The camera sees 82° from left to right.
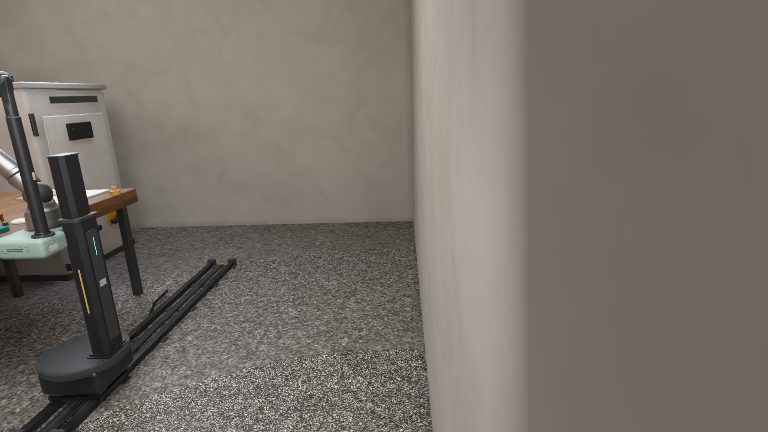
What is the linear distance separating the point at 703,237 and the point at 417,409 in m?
2.197

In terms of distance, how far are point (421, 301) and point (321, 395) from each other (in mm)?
1061

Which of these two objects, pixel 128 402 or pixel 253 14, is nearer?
pixel 128 402

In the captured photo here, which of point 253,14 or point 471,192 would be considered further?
point 253,14

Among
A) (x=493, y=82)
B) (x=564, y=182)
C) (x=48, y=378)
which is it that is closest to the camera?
(x=564, y=182)

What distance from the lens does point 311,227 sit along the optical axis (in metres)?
5.175

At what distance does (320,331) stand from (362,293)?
603 mm

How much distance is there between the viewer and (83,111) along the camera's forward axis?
4.095 m

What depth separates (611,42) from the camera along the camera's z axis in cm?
21.7

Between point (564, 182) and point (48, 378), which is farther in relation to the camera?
point (48, 378)

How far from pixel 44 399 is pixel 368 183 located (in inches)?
139.52

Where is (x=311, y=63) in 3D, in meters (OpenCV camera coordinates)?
(-0.795, -1.672, 4.845)

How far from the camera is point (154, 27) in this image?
4807 mm

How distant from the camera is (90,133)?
4114mm

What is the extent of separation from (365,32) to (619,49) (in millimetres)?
4918

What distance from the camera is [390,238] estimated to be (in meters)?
4.677

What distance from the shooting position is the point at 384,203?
17.189 ft

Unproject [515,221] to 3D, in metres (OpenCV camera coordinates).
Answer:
(0.123, 0.005, 0.414)

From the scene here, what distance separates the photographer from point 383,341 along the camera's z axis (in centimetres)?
274.2

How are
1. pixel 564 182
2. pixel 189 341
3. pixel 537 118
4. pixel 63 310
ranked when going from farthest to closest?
pixel 63 310, pixel 189 341, pixel 537 118, pixel 564 182

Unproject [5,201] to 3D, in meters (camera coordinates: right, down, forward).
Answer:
(-2.646, -0.101, 3.090)

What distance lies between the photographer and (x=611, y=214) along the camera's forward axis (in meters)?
0.222

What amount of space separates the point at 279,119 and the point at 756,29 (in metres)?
5.168
